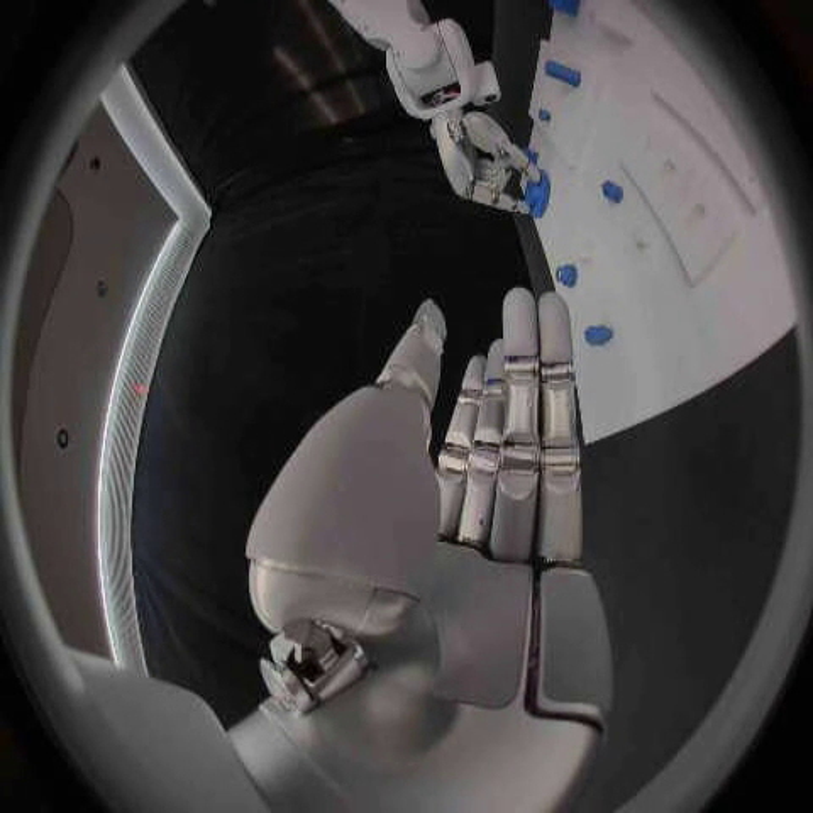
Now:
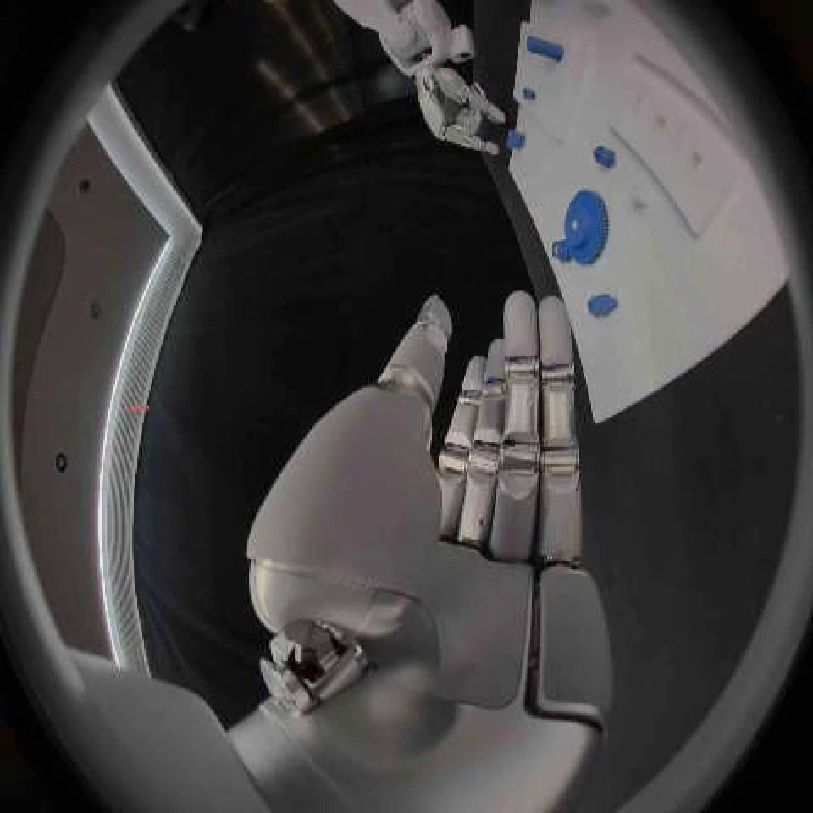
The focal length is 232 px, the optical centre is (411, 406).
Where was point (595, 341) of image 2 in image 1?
[590, 367]
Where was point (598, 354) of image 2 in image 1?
[592, 381]
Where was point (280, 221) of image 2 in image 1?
[290, 210]
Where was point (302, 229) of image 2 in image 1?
[312, 220]
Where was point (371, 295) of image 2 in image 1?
[378, 293]
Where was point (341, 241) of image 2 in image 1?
[350, 235]
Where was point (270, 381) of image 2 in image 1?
[274, 371]
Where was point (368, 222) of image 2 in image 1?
[378, 219]
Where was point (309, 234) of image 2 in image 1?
[318, 226]
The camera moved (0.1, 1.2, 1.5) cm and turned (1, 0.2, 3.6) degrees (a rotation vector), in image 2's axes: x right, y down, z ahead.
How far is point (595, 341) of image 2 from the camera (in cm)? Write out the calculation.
Same point in image 1: (590, 367)
Lens distortion: too large to triangulate
Depth by eye ≈ 19.0 cm
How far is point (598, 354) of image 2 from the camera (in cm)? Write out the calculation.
Same point in image 1: (592, 381)
Lens distortion: too large to triangulate
Depth by eye ≈ 18.7 cm
